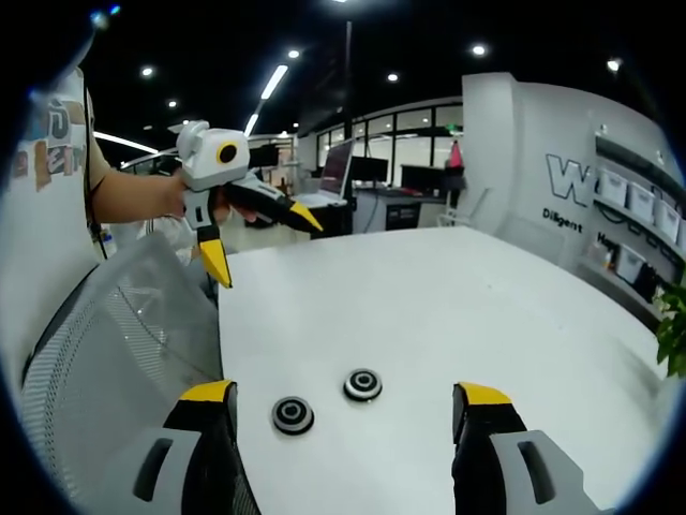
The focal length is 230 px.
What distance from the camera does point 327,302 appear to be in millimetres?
419

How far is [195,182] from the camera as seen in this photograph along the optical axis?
19.0cm

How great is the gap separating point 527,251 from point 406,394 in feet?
3.635

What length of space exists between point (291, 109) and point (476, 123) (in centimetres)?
347.0

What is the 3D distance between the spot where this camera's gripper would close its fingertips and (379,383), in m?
0.133

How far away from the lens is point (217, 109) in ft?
9.292

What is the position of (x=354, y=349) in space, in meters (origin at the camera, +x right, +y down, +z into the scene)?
(0.012, 0.111, 0.311)

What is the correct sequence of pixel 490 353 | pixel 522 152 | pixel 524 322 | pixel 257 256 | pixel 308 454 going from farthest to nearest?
pixel 522 152
pixel 257 256
pixel 524 322
pixel 490 353
pixel 308 454

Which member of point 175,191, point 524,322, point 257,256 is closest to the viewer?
point 175,191

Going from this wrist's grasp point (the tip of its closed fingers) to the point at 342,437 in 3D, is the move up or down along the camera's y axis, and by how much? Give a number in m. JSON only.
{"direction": "down", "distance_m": 0.108}

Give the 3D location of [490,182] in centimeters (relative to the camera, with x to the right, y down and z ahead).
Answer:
(143.7, -88.4, 180.4)

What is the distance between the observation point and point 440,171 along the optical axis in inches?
103.21

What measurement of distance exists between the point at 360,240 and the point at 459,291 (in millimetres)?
379

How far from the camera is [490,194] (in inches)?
71.98

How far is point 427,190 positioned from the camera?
2.745 metres

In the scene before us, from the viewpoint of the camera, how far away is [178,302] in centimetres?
28.2

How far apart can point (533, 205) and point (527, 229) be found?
125.2 cm

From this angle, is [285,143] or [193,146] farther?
[285,143]

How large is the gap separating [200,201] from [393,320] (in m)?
0.338

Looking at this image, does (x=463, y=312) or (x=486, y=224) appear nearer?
(x=463, y=312)

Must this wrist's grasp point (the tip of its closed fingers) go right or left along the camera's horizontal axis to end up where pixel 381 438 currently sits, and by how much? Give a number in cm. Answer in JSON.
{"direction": "right", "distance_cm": 3.2}

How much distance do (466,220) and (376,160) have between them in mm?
1302

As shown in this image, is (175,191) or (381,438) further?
(175,191)

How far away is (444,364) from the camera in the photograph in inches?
11.09

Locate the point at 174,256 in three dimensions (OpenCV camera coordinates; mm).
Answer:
(-293, -25, 305)

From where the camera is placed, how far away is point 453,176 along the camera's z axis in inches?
81.71

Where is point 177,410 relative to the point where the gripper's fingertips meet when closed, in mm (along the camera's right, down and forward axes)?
(-100, 17, -42)
